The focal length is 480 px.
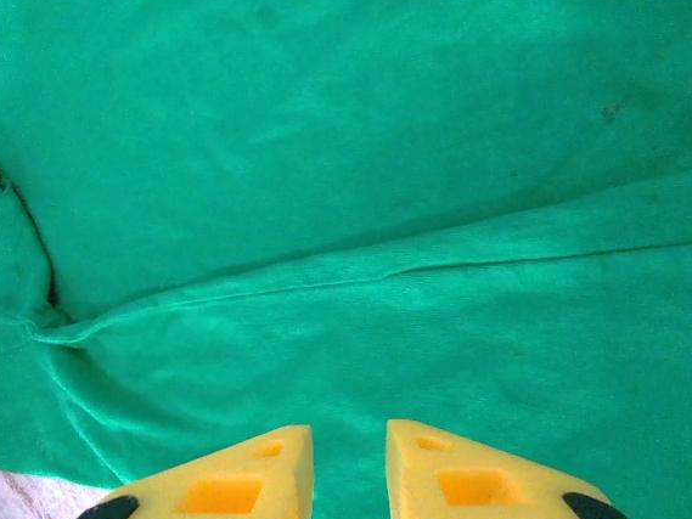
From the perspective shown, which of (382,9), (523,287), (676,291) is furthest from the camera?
(382,9)

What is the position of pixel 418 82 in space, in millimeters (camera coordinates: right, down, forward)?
(27, -66, 178)

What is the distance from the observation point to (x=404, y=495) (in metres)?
0.071

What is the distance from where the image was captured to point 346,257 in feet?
0.636

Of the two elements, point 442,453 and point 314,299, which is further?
point 314,299

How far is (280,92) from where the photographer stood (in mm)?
212

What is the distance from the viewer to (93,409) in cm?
26.7

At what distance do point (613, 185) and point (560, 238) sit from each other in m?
0.022

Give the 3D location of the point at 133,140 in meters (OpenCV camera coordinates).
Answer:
(-0.120, -0.067, 0.267)

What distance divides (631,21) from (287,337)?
0.550 feet

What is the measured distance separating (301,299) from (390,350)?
1.82 inches

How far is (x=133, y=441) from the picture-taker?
252mm

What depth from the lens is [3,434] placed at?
13.26 inches

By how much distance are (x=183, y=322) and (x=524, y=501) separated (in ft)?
0.683

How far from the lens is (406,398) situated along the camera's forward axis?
0.179 m

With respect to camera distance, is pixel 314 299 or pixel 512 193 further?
pixel 314 299

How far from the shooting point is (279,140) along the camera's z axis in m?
0.213

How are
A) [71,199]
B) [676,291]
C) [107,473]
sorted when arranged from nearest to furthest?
[676,291]
[107,473]
[71,199]

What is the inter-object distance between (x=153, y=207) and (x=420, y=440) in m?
0.219

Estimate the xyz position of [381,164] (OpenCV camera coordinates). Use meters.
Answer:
(0.014, -0.037, 0.186)

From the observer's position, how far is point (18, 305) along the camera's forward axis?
12.53 inches

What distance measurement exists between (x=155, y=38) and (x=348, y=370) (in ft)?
0.677

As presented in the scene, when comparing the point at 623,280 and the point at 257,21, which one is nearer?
the point at 623,280
